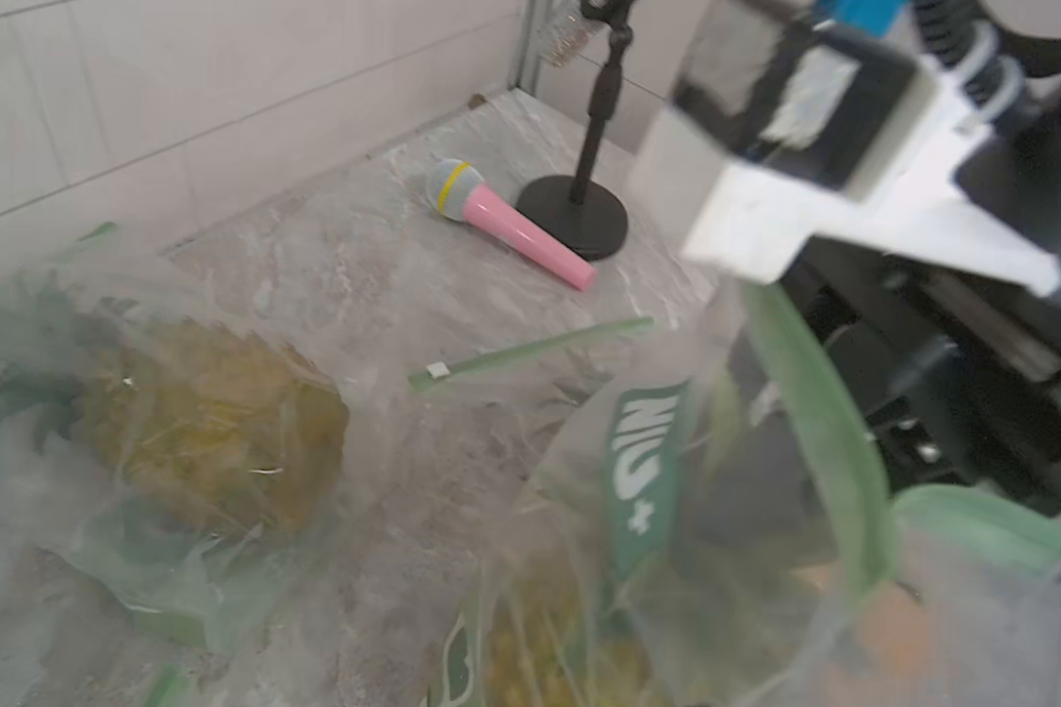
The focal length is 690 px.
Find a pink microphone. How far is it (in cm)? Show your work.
Location: (463, 200)
Edges: (432, 170), (568, 283)
Span in the image = sqrt((568 - 432)**2 + (283 - 170)**2) = 177 px
Real span ~ 15.7 cm
Depth = focal length * real span / span in the image = 690 * 15.7 / 177 = 61.2 cm
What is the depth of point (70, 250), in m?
0.53
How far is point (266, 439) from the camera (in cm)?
35.1
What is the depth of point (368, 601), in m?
0.41
